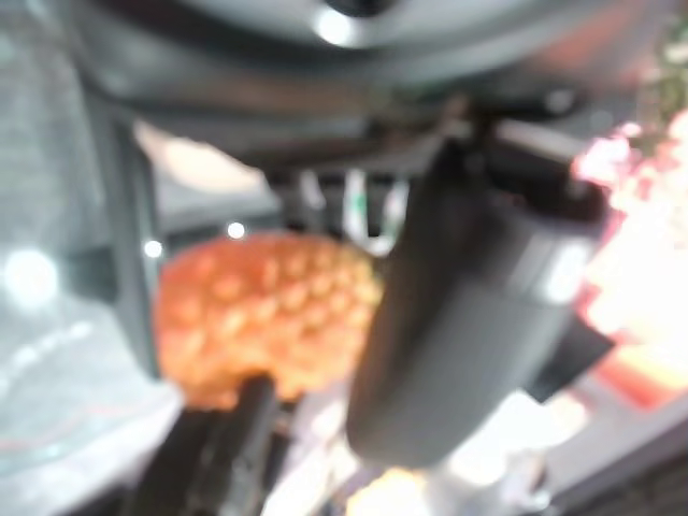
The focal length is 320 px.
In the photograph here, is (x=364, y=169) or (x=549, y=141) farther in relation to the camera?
(x=364, y=169)

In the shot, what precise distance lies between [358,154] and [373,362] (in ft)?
0.151

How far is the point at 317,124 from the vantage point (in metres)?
0.058

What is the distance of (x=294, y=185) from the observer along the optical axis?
15.1 cm

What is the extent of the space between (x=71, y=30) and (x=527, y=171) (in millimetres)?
67

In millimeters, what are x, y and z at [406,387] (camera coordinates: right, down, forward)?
(10, 24, 67)

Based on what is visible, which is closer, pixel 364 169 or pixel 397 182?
pixel 364 169

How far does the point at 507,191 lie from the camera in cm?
5.5

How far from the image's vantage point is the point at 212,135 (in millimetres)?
62

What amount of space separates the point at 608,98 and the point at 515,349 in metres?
0.044

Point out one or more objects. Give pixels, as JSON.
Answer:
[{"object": "pineapple", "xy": [263, 313]}]

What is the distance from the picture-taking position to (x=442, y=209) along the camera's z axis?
5.5cm

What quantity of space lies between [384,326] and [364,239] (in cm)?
13.3

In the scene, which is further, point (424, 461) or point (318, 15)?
point (424, 461)

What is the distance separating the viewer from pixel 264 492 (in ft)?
0.507

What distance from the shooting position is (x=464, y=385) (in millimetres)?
64

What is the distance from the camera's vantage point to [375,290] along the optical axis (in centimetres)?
18.2

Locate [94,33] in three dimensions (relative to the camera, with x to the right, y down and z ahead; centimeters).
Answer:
(-3.4, -3.0, 4.0)
